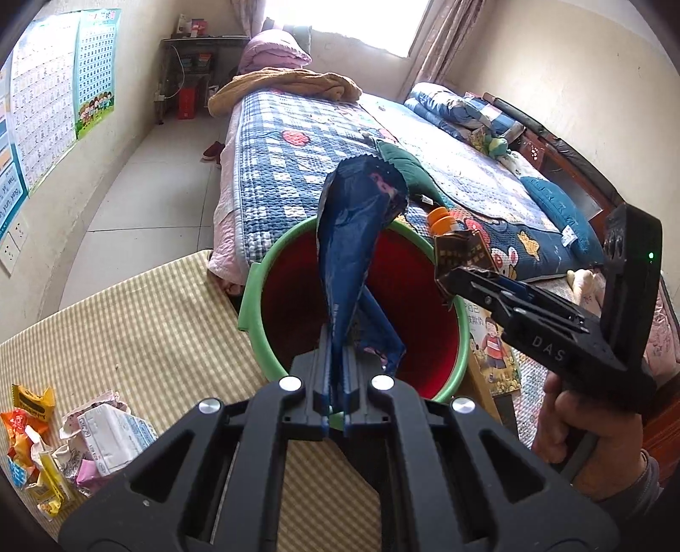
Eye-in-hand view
Check whether the distance from the camera to the blue wrapper at pixel (357, 237) is below 20 cm. Reply YES or NO.
YES
Need depth of the surface at (508, 399) from the camera.
38.8 cm
Find the depth of the surface at (547, 331).
9.6 cm
Please determine how far apart the blue wrapper at pixel (357, 237) and the surface at (167, 362) are.
27.8 cm
Can you tell if the surface at (384, 395) is closer to the camera than the surface at (167, 362)? Reply YES or NO.
YES
Find the difference in distance from the camera, the surface at (321, 44) versus the surface at (409, 154).
102.2 cm
How far back from the lens is the surface at (298, 94)?
104.0 cm
